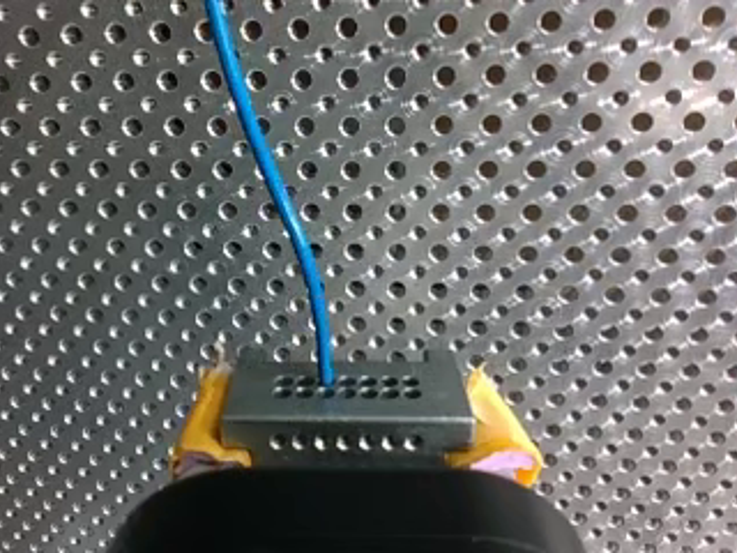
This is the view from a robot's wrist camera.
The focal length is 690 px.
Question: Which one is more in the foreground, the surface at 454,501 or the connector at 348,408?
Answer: It looks like the surface at 454,501 is nearer.

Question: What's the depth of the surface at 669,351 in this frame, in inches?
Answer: The depth is 13.4 in.

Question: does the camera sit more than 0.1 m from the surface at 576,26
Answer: Yes.

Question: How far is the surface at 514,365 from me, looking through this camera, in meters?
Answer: It's roughly 0.354 m from the lens.

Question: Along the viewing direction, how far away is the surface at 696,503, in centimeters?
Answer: 37.7 cm, roughly.

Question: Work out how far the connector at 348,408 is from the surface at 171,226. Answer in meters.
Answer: Around 0.247 m, point to point.

